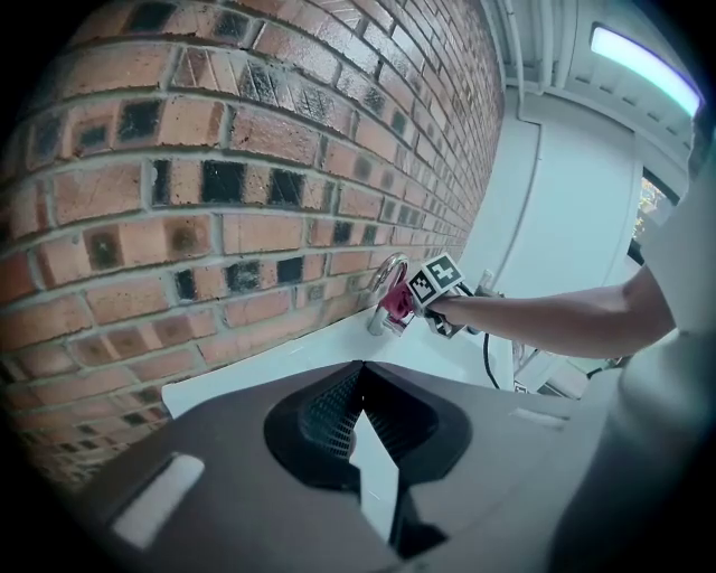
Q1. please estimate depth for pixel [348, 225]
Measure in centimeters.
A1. ~30.2 cm

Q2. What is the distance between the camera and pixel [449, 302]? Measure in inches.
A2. ~11.5 in

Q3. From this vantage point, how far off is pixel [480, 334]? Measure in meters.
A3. ~0.628 m

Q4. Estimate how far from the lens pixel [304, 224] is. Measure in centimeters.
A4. ~23.9 cm

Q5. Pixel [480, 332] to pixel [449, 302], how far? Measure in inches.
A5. ~20.8 in

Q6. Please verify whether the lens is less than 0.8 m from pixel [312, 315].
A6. yes

